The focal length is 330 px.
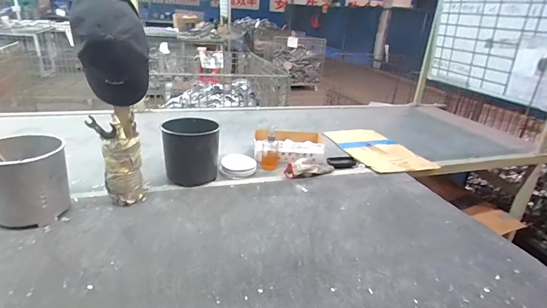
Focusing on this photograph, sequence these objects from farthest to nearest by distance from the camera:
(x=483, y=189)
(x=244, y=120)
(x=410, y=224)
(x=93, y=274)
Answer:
(x=483, y=189) > (x=244, y=120) > (x=410, y=224) > (x=93, y=274)

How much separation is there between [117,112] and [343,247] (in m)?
0.682

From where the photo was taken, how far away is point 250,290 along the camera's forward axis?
66.9 cm

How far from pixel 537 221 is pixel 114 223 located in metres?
2.403

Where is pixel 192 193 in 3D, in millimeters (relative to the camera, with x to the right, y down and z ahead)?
(-241, 116, 996)

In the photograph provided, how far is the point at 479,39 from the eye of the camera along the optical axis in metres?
1.941

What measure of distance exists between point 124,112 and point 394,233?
0.796m

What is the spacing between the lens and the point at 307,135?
1.418 meters

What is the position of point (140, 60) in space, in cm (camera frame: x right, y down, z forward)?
(-29.7, -21.0, 74.8)

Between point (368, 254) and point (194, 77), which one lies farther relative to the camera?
point (194, 77)

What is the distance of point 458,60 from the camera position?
2078mm

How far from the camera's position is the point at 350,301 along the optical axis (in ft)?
2.170

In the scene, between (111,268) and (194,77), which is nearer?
(111,268)

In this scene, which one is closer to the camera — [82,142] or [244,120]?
[82,142]

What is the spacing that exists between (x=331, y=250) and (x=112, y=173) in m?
0.597

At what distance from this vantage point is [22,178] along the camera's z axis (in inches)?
29.20

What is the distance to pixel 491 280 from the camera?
75.7cm

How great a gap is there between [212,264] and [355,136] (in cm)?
114.3

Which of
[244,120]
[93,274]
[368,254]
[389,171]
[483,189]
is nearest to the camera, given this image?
[93,274]

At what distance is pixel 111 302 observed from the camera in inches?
24.21

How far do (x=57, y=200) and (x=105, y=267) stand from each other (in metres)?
0.254

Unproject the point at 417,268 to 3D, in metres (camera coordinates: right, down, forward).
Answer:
(0.332, 0.264, 0.768)

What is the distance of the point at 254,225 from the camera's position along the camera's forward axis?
34.64 inches
